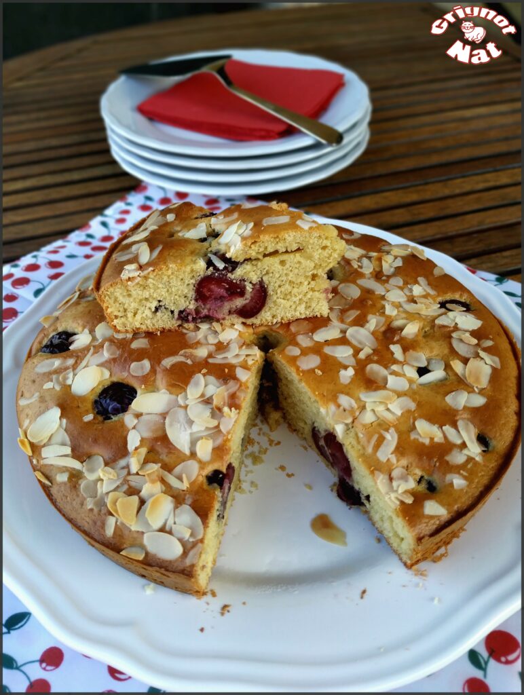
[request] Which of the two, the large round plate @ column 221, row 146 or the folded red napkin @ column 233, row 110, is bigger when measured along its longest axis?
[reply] It'd be the large round plate.
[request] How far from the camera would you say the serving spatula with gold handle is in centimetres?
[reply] Depth: 68.8 centimetres.
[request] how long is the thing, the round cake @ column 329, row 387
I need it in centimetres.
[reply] Somewhere around 28.1 centimetres.
